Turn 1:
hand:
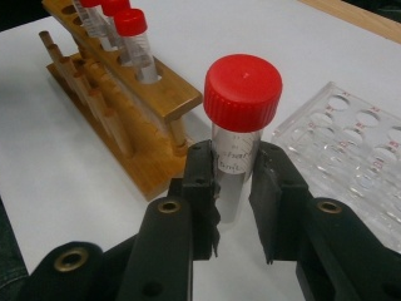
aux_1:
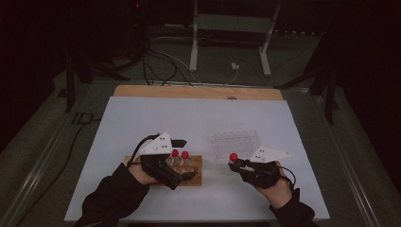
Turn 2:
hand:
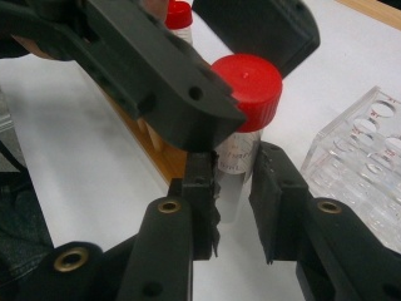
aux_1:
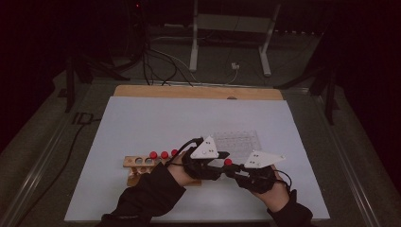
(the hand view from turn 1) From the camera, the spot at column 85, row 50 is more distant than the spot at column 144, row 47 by 14.6 cm.
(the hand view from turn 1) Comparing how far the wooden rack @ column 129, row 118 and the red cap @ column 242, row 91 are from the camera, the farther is the wooden rack.
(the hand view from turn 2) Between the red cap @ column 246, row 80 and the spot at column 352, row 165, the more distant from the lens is the spot at column 352, row 165.
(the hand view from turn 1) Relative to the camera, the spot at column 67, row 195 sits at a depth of 25.1 cm.
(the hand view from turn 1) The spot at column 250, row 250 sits 21.3 cm from the camera.
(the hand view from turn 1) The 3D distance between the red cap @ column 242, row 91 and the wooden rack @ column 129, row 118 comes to 24.3 cm.
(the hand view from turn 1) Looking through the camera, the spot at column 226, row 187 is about 9.3 cm away.
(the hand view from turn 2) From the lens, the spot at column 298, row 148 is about 26.6 cm away.
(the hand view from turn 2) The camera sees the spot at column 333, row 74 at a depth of 33.0 cm.
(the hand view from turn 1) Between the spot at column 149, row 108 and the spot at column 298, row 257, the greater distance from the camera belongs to the spot at column 149, row 108.
